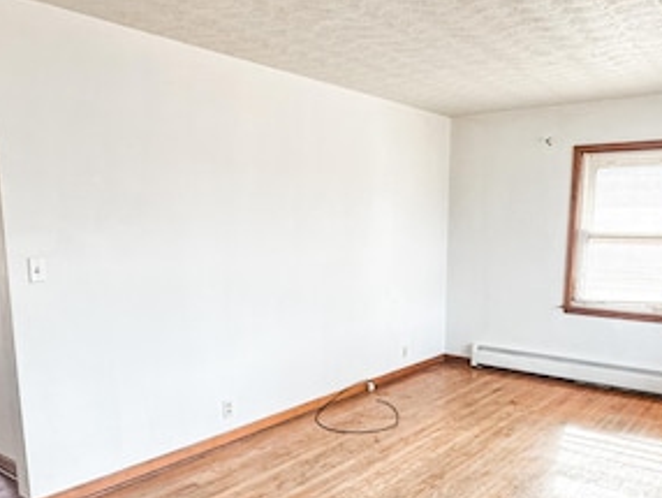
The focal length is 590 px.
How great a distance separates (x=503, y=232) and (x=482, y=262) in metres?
0.36

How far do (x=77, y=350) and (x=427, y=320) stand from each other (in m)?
3.55

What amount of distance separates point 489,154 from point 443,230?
0.84 meters

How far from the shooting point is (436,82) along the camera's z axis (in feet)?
14.5

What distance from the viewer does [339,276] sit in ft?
15.6

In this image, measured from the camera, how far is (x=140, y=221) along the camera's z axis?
3.38 metres

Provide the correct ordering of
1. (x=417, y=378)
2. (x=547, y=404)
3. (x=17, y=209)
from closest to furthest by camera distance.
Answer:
1. (x=17, y=209)
2. (x=547, y=404)
3. (x=417, y=378)

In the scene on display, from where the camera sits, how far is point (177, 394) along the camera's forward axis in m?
3.57

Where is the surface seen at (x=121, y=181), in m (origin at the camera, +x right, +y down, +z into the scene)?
(-1.09, -0.33, 3.29)

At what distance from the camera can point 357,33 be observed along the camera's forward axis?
3315mm

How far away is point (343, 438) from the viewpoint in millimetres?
3946

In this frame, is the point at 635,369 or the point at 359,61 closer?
the point at 359,61

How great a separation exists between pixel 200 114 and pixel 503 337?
3.53 meters

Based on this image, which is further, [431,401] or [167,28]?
[431,401]

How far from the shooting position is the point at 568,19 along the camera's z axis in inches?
119

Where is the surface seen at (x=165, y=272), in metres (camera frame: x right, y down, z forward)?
(-0.94, 0.16, 3.51)

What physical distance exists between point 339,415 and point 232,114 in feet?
7.47

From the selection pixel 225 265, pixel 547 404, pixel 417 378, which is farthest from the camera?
pixel 417 378

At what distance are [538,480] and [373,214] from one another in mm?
2588

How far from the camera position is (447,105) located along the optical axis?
5.32 metres

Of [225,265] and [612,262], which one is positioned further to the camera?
[612,262]

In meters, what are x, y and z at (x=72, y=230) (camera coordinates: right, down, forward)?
(-1.28, -0.07, 3.09)

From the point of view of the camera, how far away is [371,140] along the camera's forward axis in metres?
5.01
